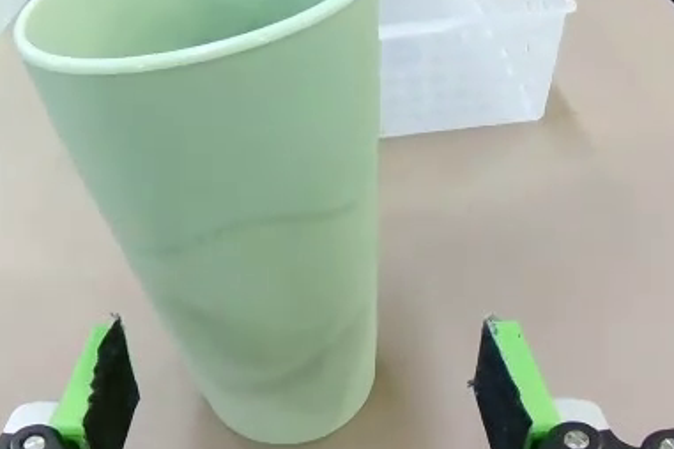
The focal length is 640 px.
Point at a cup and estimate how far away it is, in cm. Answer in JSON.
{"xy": [246, 181], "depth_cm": 13.0}
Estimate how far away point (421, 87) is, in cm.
32.4
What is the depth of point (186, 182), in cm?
12.9
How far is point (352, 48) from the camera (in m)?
0.129
